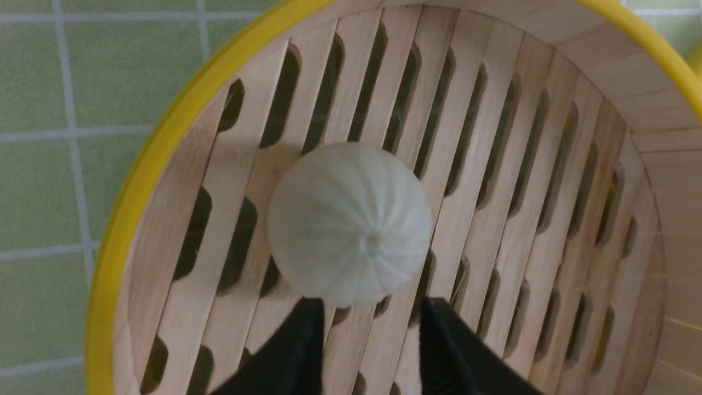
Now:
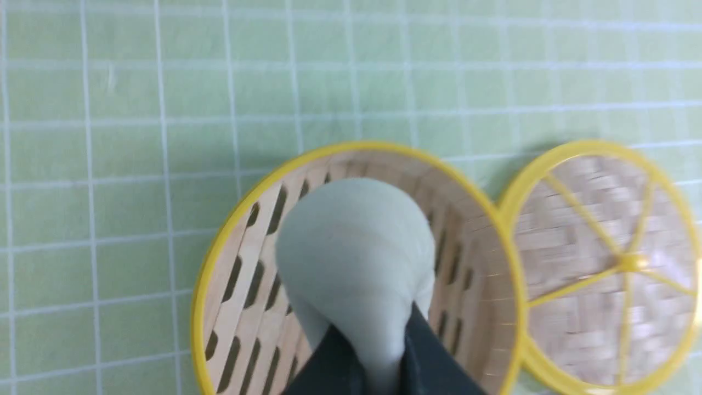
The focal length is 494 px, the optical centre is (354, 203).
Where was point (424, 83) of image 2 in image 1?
out of view
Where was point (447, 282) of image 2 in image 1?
[593, 243]
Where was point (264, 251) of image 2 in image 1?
[254, 182]
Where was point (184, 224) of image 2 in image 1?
[100, 114]
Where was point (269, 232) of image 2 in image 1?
[264, 144]
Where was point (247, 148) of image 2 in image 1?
out of view
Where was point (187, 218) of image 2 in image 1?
[107, 102]
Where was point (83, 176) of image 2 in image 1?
out of view
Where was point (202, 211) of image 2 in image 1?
[136, 90]
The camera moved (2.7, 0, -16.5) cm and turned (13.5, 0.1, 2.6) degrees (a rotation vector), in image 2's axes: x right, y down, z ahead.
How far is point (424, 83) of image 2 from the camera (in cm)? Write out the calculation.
Same point in image 1: out of view, so can't triangulate
Depth ≈ 42.1 cm
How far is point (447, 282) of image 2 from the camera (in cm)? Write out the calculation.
Same point in image 1: (593, 243)
Lens distortion: small
With the camera's turn undone = (593, 243) rotated by (-13.5, -0.1, -2.6) degrees = (607, 353)
Disparity in x = 607 - 447 = 160 px
Pixels from centre = 607 - 354 = 253 px
Depth = (focal length × move right - pixels from centre × move ahead) / disparity = (494 × 2.7 - 253 × (-16.5)) / 160 = (1333.8 - (-4174.5)) / 160 = 5508.3 / 160 = 34.4 cm
